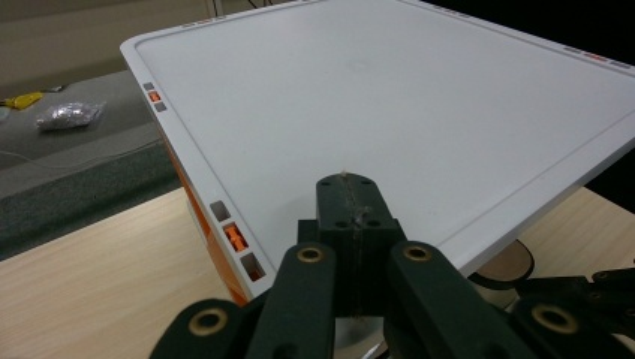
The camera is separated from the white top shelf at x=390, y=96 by 0.17 m.
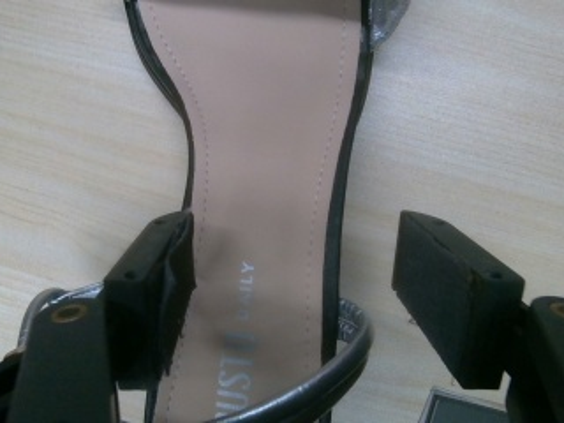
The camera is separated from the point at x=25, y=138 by 0.15 m.
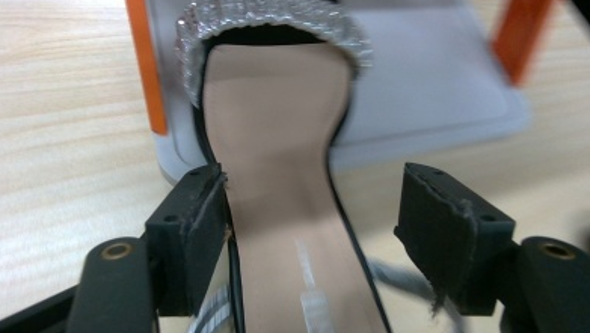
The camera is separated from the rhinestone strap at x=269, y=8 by 0.14 m.
